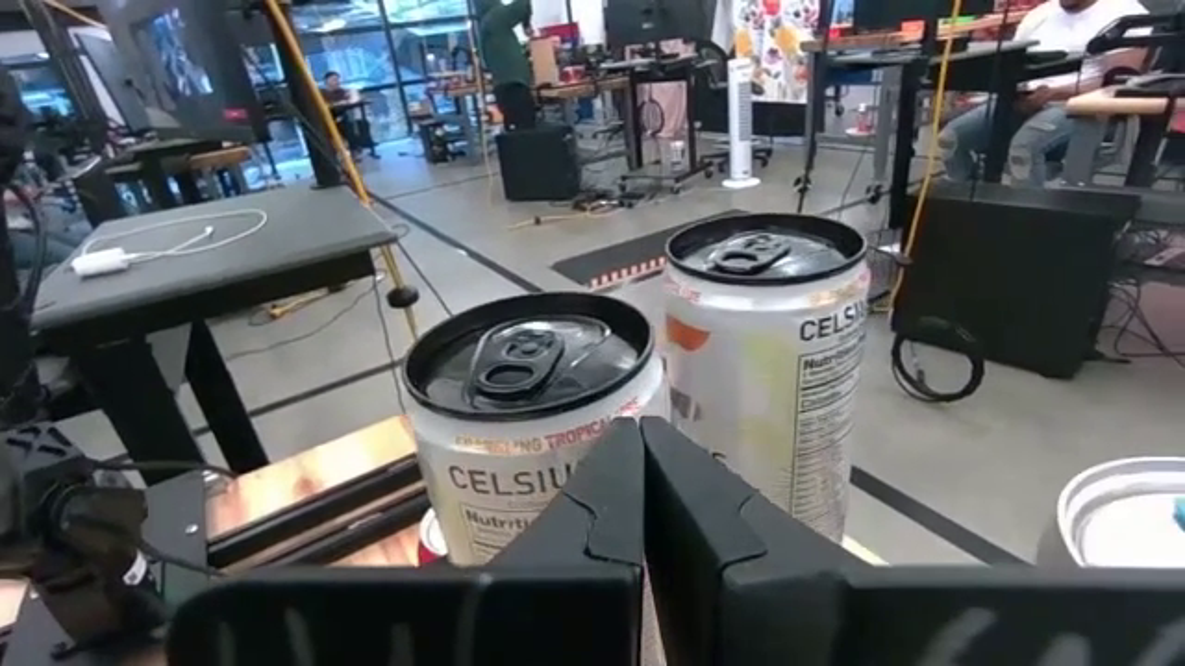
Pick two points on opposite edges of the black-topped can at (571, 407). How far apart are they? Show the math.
True span ≈ 5.3 cm
Endpoints: (418, 452), (662, 381)
Apparent span = √((662 - 418)² + (452 - 381)²) = 254 px
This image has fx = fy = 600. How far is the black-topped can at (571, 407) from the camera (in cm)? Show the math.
Distance from the camera = focal length · true span / apparent span = 600 · 5.3 / 254 = 12.5 cm
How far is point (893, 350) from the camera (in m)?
2.04
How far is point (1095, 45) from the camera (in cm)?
210.8
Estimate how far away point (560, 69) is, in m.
4.94
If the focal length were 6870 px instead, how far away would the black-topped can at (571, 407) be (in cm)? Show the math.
Distance from the camera = focal length · true span / apparent span = 6870 · 5.3 / 254 = 143.4 cm
